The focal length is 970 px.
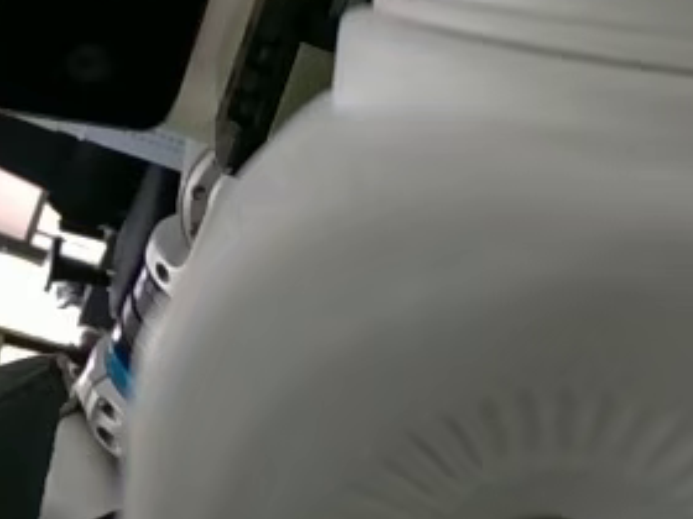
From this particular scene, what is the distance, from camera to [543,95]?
0.06 meters

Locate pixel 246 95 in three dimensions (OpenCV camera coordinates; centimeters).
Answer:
(-2.1, -3.3, 19.8)

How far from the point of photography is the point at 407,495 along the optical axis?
0.211 ft

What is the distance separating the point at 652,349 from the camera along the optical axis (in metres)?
0.06

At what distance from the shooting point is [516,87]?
6.2 centimetres

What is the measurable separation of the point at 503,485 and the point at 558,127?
0.94 inches

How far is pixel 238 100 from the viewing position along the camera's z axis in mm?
199

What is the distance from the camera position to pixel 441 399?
0.06 m

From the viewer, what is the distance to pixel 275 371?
61 millimetres

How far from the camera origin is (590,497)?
0.213 feet

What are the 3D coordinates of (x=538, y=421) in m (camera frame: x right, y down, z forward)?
(0.012, 0.010, 0.062)

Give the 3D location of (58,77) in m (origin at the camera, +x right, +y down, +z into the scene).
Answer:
(-0.057, -0.036, 0.190)

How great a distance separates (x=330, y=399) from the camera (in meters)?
0.06
